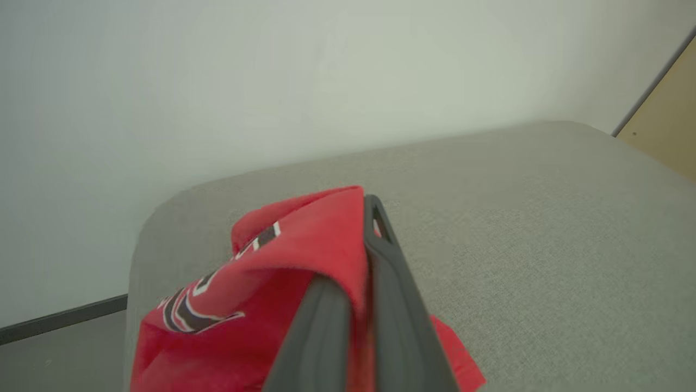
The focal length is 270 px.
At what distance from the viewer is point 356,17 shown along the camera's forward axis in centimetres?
31.6

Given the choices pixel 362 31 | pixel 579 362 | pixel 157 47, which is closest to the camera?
pixel 579 362

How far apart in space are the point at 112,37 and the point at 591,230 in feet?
1.97

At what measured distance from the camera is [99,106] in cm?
29.3

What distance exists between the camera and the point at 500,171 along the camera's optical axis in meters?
0.42

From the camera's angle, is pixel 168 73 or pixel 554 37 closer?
pixel 168 73

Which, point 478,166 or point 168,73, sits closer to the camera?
point 168,73

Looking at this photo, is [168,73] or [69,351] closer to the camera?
[168,73]

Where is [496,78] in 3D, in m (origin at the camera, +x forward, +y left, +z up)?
(0.466, -0.259, 0.198)

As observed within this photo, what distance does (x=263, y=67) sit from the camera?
12.73 inches

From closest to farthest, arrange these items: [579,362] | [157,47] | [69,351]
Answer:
[579,362] < [157,47] < [69,351]

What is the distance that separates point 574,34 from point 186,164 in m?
0.67

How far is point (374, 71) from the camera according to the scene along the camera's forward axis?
377 millimetres

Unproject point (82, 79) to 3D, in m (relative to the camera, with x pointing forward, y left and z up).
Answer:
(0.268, 0.280, 0.118)

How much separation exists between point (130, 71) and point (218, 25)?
0.11 meters

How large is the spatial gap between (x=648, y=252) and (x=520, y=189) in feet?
0.57

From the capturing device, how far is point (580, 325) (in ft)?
0.82

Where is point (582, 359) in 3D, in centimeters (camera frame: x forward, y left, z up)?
(22.7, -20.8, -15.0)

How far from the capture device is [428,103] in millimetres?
454

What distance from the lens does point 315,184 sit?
0.35 m

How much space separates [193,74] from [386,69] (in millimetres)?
248

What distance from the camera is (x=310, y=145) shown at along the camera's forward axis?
1.423ft

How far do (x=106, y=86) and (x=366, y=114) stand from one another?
1.075 ft
